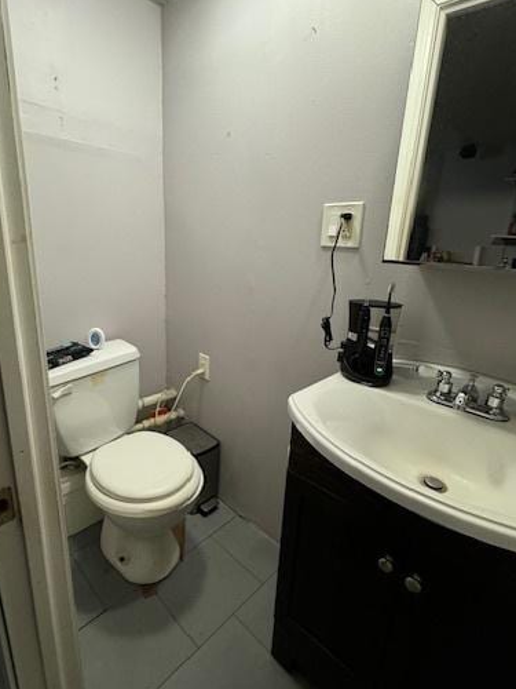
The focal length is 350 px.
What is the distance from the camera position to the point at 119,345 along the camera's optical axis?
4.82ft

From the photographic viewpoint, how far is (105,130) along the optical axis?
1355mm

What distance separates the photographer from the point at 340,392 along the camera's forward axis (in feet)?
3.05

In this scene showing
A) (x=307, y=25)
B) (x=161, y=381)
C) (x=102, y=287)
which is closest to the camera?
(x=307, y=25)

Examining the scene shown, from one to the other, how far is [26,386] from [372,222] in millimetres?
954

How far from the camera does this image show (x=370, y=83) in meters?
0.96

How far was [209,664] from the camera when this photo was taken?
107 cm

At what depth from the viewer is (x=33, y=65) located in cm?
115

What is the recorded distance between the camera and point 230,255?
1.39 m

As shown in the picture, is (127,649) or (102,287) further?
(102,287)

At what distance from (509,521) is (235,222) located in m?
1.18

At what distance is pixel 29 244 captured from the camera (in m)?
0.42

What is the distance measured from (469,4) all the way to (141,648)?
1926 mm

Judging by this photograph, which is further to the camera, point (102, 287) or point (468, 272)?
point (102, 287)

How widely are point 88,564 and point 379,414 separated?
48.6 inches

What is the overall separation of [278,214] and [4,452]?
3.44 feet

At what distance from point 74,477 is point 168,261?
40.1 inches

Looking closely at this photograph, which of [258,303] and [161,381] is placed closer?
[258,303]

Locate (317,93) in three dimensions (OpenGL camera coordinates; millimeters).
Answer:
(175, 755, -1045)

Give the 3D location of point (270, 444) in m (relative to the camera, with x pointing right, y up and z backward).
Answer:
(0.05, -0.40, -1.42)

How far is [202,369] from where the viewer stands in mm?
1627

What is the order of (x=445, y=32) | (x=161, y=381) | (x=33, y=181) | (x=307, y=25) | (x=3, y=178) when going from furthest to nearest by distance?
(x=161, y=381) → (x=33, y=181) → (x=307, y=25) → (x=445, y=32) → (x=3, y=178)

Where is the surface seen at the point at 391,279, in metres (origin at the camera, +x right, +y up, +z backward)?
(0.38, 0.19, -1.03)
